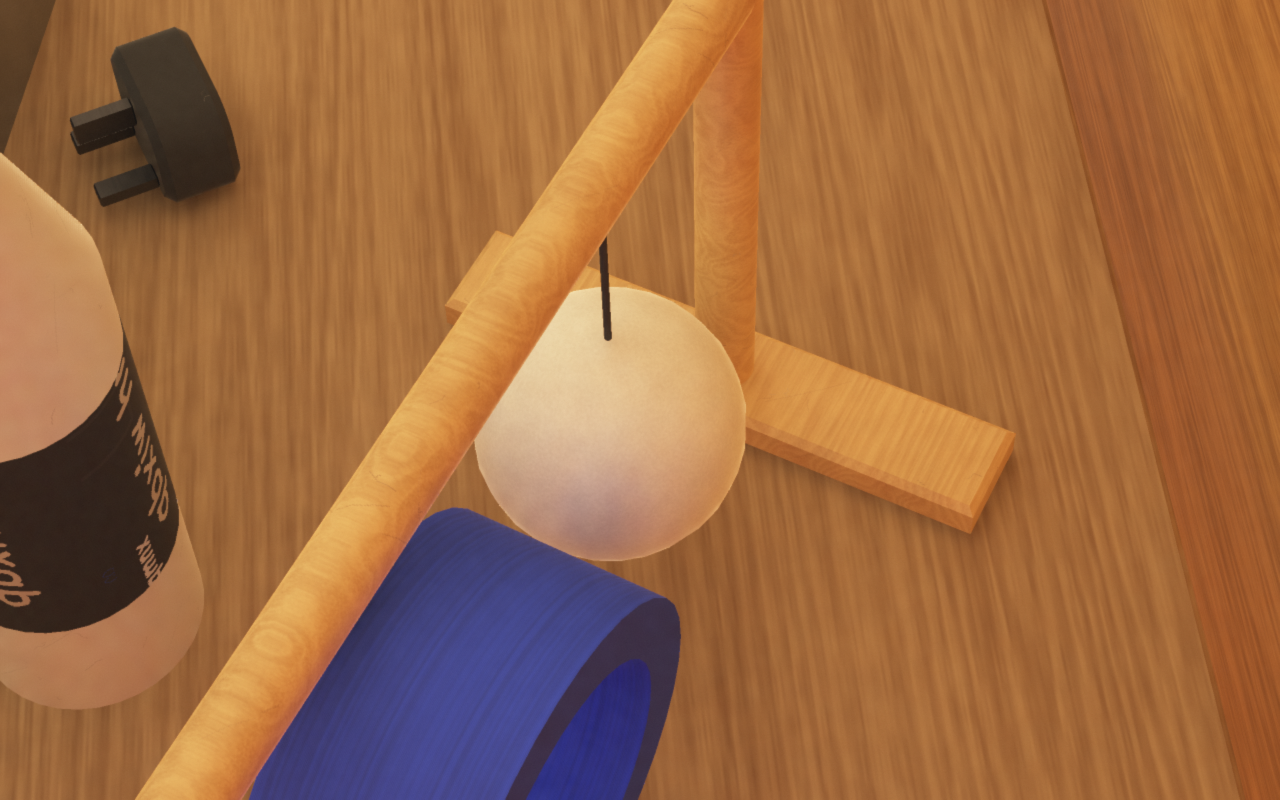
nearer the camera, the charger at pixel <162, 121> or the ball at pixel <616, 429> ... ball
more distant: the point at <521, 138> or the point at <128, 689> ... point at <521, 138>
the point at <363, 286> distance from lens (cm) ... 74.0
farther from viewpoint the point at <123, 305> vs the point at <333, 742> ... point at <123, 305>
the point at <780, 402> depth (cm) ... 69.9
